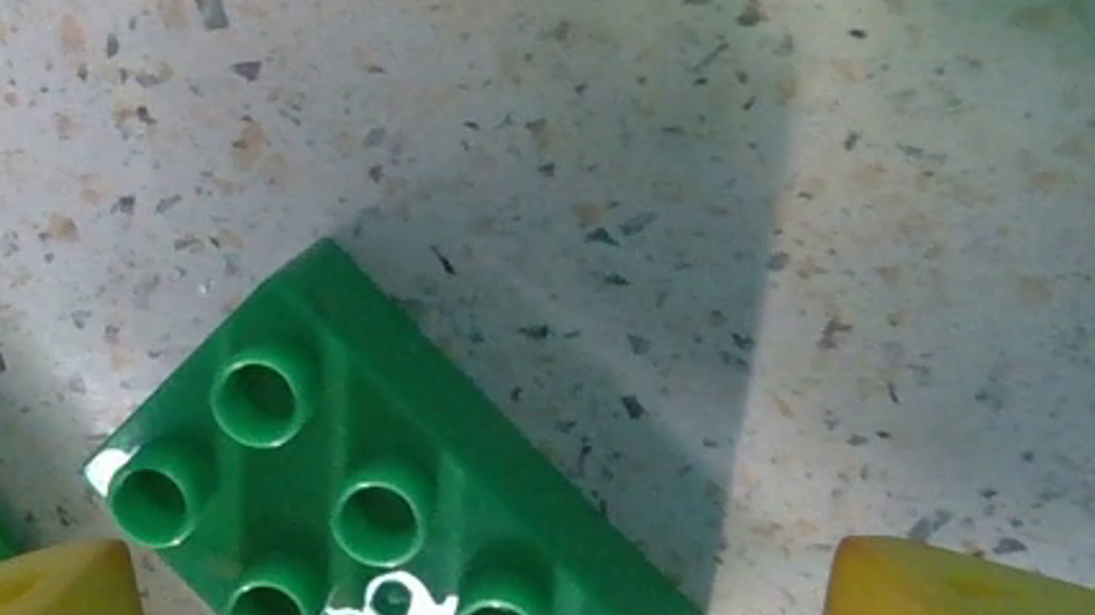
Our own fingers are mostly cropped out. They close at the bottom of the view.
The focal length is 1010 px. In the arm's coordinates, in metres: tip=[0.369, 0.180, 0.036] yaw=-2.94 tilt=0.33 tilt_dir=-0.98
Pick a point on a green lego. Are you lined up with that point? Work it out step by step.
Green lego: pixel (321, 475)
Where the gripper would land: (484, 573)
Offset right in the picture ≈ -0.017 m
Offset up in the picture ≈ 0.009 m
Picture right, in the arm's axes = (cos(yaw), sin(yaw)) = (cos(-2.94), sin(-2.94)) = (-0.980, -0.200)
Picture up, in the arm's axes = (-sin(yaw), cos(yaw)) = (0.200, -0.980)
Move = offset right × picture right + offset up × picture up = -0.017 × (-0.980, -0.200) + 0.009 × (0.200, -0.980) = (0.018, -0.005) m
Target = tip + move = (0.369, 0.180) + (0.018, -0.005) = (0.387, 0.175) m
Distance to move = √(0.018² + (-0.005)²) = 0.019 m
Lined up (within 0.02 m)? 0.019 < 0.02, so yes
